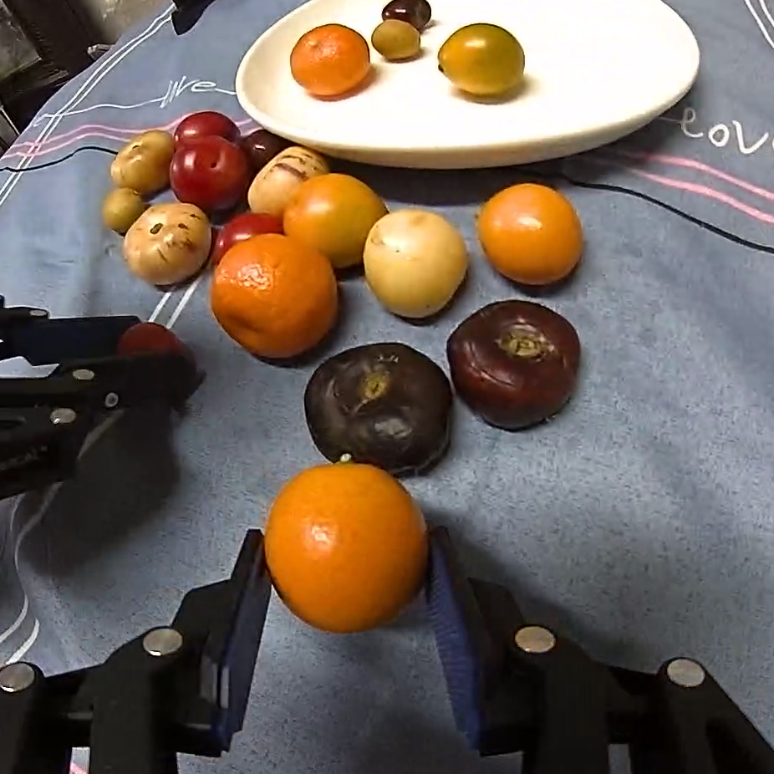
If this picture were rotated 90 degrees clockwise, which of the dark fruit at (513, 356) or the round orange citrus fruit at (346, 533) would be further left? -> The round orange citrus fruit.
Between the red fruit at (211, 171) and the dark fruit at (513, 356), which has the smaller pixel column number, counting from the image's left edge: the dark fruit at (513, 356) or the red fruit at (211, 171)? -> The red fruit.
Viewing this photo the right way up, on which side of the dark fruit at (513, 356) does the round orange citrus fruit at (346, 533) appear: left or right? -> Left.
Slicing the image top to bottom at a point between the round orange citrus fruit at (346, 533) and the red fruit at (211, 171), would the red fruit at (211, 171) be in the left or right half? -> Left.
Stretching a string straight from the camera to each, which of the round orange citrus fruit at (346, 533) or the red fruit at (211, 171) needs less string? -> The round orange citrus fruit.
